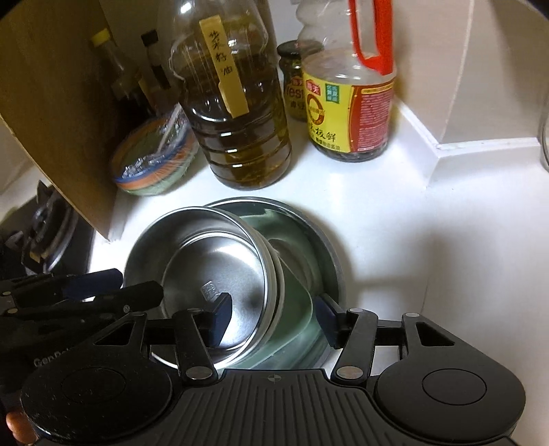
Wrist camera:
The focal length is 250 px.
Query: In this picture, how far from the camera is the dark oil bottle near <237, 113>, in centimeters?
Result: 22.5 cm
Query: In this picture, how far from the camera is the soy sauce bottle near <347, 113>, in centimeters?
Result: 24.9 cm
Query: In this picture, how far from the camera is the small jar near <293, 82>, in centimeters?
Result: 31.7 cm
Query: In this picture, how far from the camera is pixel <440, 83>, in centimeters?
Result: 19.3 cm
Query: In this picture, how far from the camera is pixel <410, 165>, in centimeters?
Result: 29.9 cm
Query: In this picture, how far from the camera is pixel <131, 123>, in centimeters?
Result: 39.5 cm
